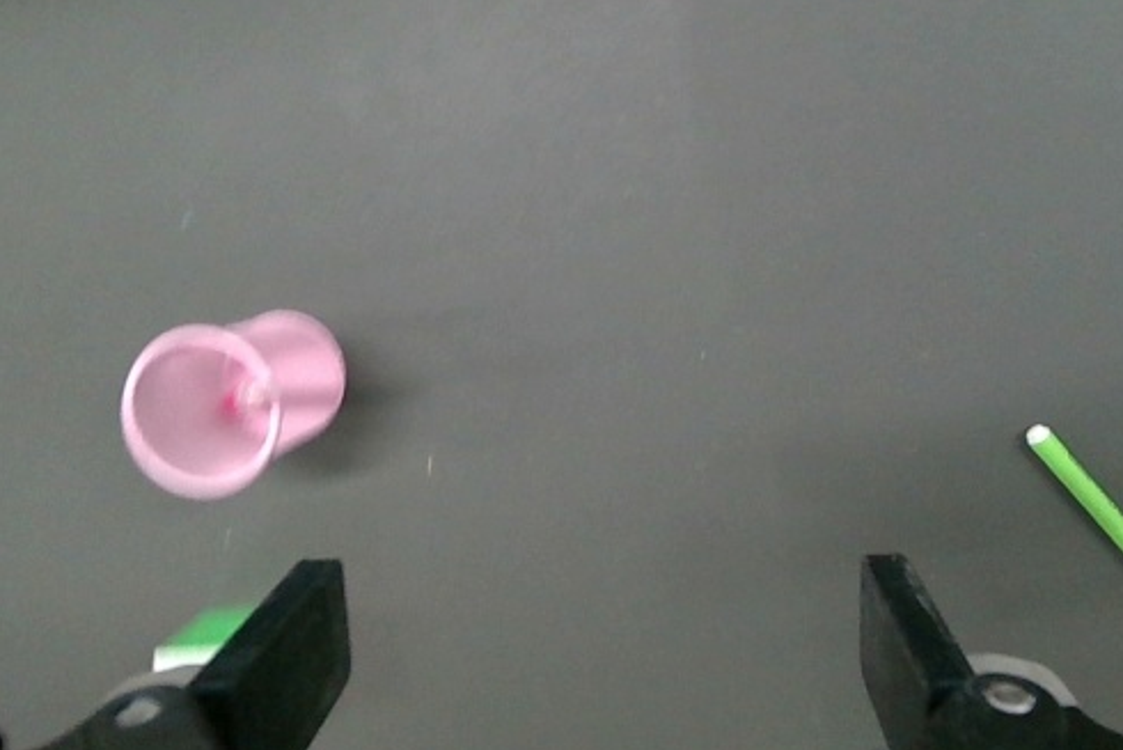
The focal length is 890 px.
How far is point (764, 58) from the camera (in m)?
0.55
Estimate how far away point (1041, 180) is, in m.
0.54
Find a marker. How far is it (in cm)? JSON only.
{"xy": [1050, 450], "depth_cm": 54.5}
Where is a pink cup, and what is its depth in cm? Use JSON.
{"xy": [221, 400], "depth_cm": 55.6}
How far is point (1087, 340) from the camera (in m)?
0.55
